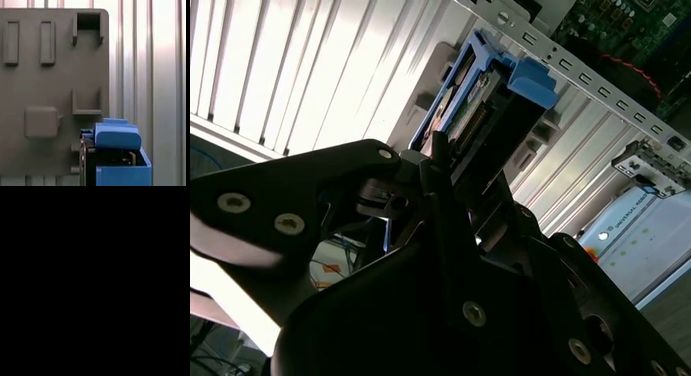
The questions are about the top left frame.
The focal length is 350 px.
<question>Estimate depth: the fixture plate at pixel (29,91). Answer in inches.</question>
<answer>Looks like 17.9 in.</answer>
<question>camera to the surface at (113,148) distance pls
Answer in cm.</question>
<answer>Somewhere near 12.9 cm.</answer>
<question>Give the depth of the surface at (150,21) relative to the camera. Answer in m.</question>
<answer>Maybe 0.480 m.</answer>
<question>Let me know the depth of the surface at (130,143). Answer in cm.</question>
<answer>Close to 12.7 cm.</answer>
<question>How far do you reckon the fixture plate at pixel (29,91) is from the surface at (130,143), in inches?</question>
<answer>Around 13.5 in.</answer>
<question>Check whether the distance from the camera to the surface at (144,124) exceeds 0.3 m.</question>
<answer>yes</answer>
